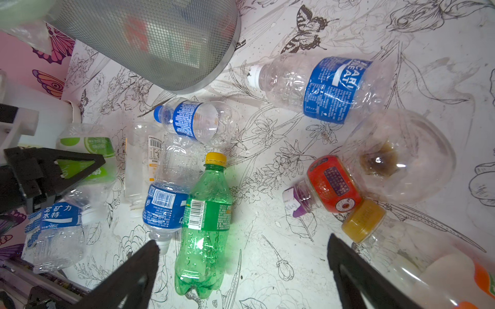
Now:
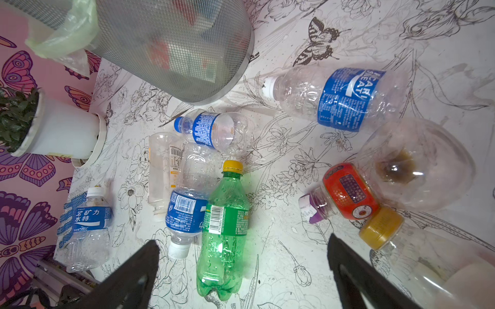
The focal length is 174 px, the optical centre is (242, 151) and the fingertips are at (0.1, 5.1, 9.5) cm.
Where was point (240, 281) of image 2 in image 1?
[221, 278]
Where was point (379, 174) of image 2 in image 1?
[363, 166]
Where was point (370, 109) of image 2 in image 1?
[355, 100]
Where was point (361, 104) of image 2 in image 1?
[347, 95]
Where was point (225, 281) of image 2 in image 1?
[207, 278]
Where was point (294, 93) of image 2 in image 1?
[280, 82]
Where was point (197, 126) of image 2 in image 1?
[178, 115]
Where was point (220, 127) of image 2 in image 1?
[204, 118]
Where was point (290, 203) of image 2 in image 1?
[274, 196]
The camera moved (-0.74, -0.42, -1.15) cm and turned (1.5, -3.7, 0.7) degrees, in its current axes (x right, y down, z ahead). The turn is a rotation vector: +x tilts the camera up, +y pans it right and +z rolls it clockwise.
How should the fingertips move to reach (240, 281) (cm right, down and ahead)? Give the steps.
In image 1: (221, 278)
Lens distortion: small
With the camera's turn undone = (221, 278) rotated by (-1.5, 3.7, -0.7) degrees = (234, 285)
Shift in x = 234 − 240 = -6 px, too small to triangulate
Depth by eye ≈ 22.6 cm
Right of the camera ≈ -0.4 cm
Down from the camera ≈ 15.8 cm
From the fingertips = (right, down, depth) − fingertips = (-0.4, 15.8, 22.6) − (0.1, 5.1, 9.5) = (-0.5, 10.7, 13.1) cm
Between the fingers? no
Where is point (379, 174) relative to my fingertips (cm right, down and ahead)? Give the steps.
In image 1: (363, 166)
Lens distortion: small
With the camera's turn undone = (363, 166) rotated by (-1.5, 3.7, -0.7) degrees = (381, 170)
Shift in y = 170 − 174 = -4 px, too small to triangulate
Depth by eye ≈ 16.9 cm
Right of the camera = (x − centre x) × depth / focal length = (379 − 242) × 16.9 / 174 = 13.3 cm
Down from the camera = (y − centre y) × depth / focal length = (174 − 151) × 16.9 / 174 = 2.2 cm
From the fingertips = (right, down, depth) − fingertips = (13.3, 2.2, 16.9) − (0.1, 5.1, 9.5) = (13.2, -2.9, 7.4) cm
Between the fingers? no
